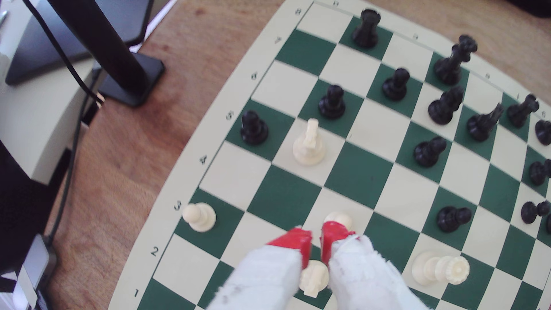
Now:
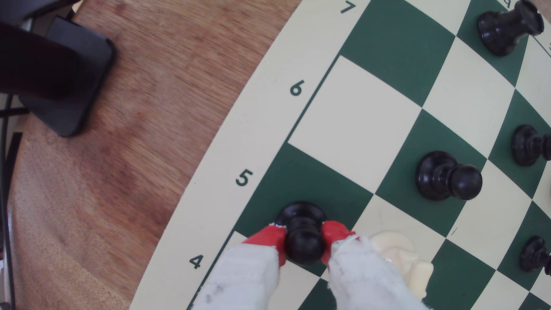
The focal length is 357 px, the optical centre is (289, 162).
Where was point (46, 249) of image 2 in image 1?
[103, 174]
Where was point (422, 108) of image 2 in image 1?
[318, 77]
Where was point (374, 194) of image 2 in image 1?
[295, 118]
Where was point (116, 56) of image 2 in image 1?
[164, 69]
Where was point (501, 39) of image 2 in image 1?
[362, 36]
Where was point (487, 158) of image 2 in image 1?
[363, 98]
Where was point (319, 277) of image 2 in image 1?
[270, 163]
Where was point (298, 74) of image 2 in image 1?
[254, 69]
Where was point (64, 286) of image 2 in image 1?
[110, 197]
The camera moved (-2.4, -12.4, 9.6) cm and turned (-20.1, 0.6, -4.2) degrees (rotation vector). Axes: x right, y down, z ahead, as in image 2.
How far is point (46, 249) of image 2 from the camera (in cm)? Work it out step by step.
Match in image 1: (103, 174)
Lens distortion: too large to triangulate
Depth ≈ 12.6 cm
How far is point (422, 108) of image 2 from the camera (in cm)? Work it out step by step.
Match in image 1: (318, 77)
Lens distortion: too large to triangulate
Depth ≈ 12.4 cm
